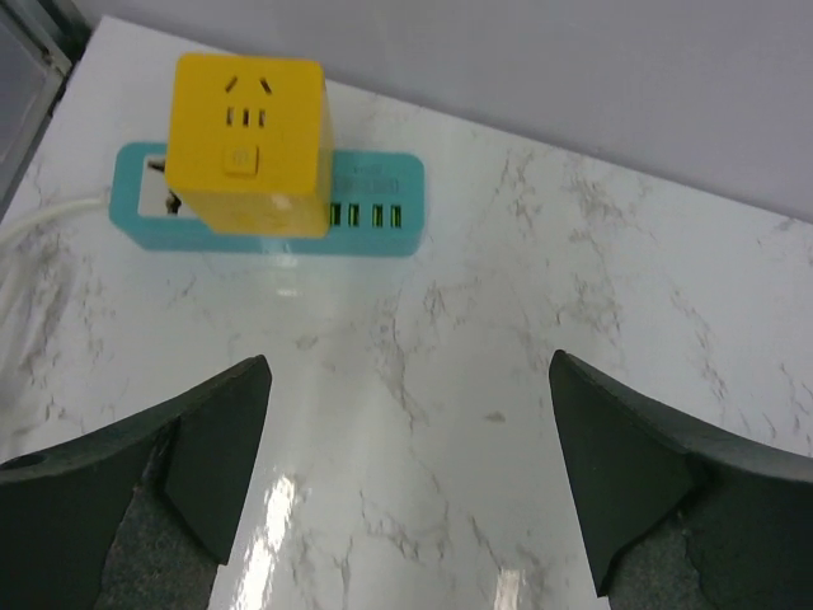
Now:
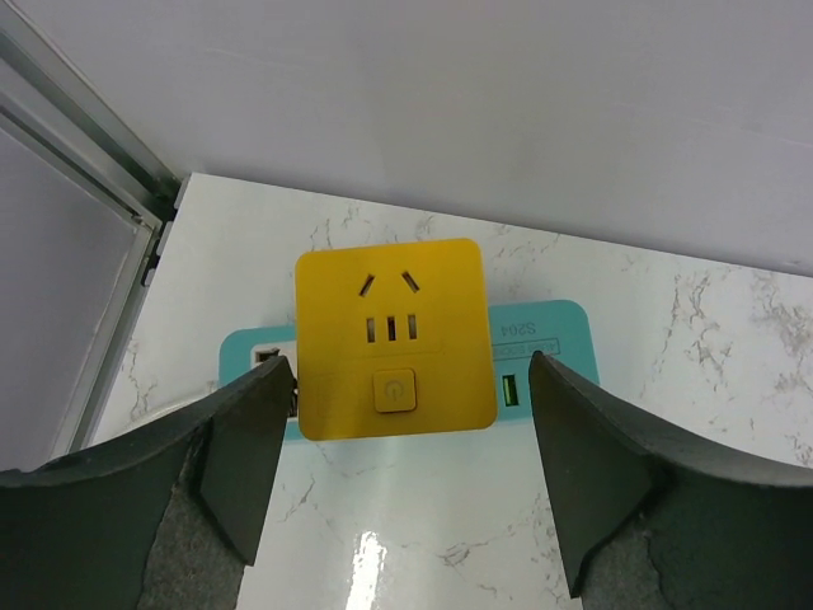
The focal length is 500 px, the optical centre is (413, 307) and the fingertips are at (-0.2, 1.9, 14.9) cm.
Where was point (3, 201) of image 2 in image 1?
out of view
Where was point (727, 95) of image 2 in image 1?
out of view
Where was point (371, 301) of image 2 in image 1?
[233, 96]
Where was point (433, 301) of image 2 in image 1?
[281, 103]
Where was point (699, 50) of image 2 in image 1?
out of view
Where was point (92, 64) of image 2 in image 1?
out of view
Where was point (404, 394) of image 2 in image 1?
[247, 161]
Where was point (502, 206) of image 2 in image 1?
[375, 75]
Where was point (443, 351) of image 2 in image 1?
[282, 138]
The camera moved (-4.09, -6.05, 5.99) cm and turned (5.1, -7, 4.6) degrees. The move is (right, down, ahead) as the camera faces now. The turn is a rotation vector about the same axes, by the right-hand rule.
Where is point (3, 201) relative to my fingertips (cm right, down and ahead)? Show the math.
Same point in image 1: out of view, so can't triangulate
Depth ~ 22.0 cm
Right of the camera ~ -18.4 cm
Down from the camera ~ -4.7 cm
Offset = (right, down, depth) - fingertips = (-18.4, -4.7, 22.0) - (-0.2, 1.9, 14.9) = (-18.2, -6.6, 7.1) cm
Would closing now pinch that exact spot? no
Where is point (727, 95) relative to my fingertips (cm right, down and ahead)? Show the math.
Same point in image 1: out of view, so can't triangulate
Depth ~ 15.2 cm
Right of the camera ~ 9.7 cm
Down from the camera ~ -6.5 cm
Offset = (right, down, depth) - fingertips = (9.7, -6.5, 15.2) - (-0.2, 1.9, 14.9) = (9.9, -8.4, 0.3) cm
Would closing now pinch that exact spot? no
